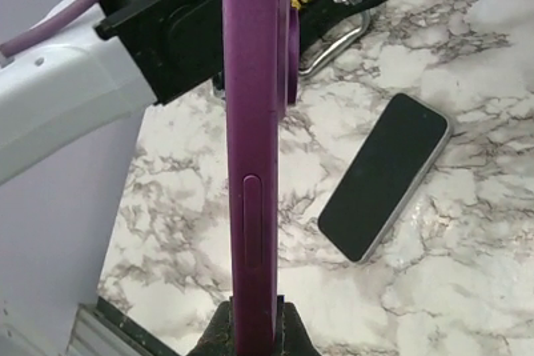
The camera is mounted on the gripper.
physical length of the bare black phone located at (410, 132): 143 mm
